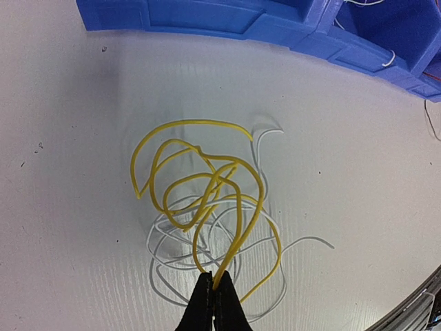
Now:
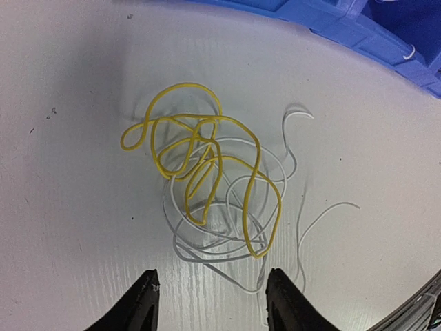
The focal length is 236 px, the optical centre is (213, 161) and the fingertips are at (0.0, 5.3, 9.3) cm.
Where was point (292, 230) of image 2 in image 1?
[271, 245]
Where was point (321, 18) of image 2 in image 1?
[290, 35]
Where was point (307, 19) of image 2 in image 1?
[276, 38]
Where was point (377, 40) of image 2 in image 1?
[353, 50]
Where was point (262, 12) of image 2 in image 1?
[231, 35]
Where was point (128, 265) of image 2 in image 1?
[117, 283]
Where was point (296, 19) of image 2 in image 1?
[265, 39]
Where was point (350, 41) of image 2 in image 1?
[324, 54]
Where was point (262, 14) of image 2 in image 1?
[230, 37]
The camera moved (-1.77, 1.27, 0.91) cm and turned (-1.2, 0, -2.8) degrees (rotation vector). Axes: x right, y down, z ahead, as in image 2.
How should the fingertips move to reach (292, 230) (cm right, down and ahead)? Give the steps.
Same point in image 1: (271, 245)
Lens distortion: too large to triangulate
Estimated depth ≈ 17.1 cm
Right of the camera ≈ 6.2 cm
Down from the camera ≈ 5.3 cm
From the fingertips = (right, down, depth) − fingertips = (6.2, 5.3, 17.1) − (0.0, 5.3, 9.3) = (6.2, 0.0, 7.8) cm
Would closing now pinch that exact spot? no
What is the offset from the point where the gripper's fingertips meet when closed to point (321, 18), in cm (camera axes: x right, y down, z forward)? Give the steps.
Same point in image 1: (290, 35)
Lens distortion: too large to triangulate
Estimated depth ≈ 13.6 cm
Right of the camera ≈ 7.8 cm
Down from the camera ≈ -10.4 cm
From the fingertips = (right, down, depth) − fingertips = (7.8, -10.4, 13.6) − (0.0, 5.3, 9.3) = (7.8, -15.7, 4.3) cm
Would closing now pinch that exact spot? no
